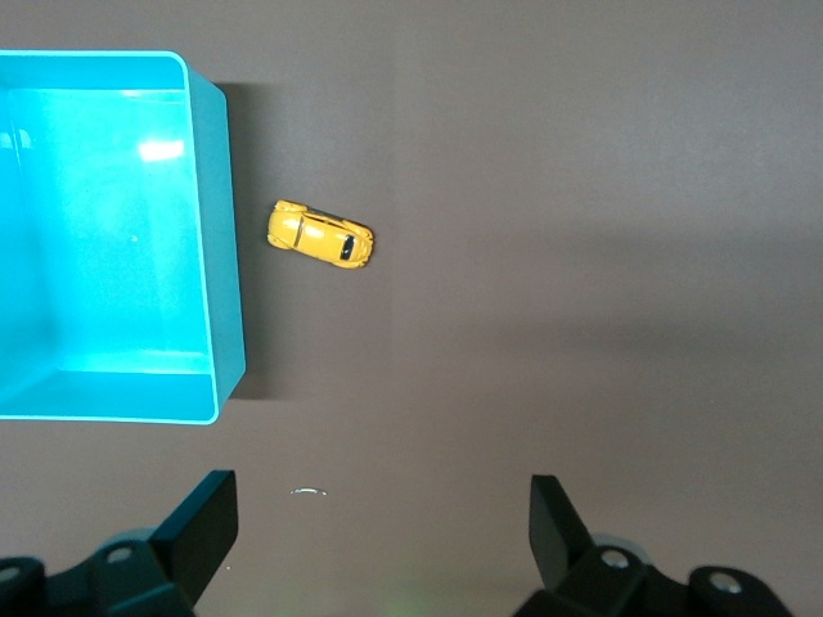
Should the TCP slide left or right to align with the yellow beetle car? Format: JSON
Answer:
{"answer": "left"}
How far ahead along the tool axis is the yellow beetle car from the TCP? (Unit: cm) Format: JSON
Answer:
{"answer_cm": 33.3}
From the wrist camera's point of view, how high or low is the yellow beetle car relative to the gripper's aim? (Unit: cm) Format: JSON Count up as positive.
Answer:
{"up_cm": 10.8}
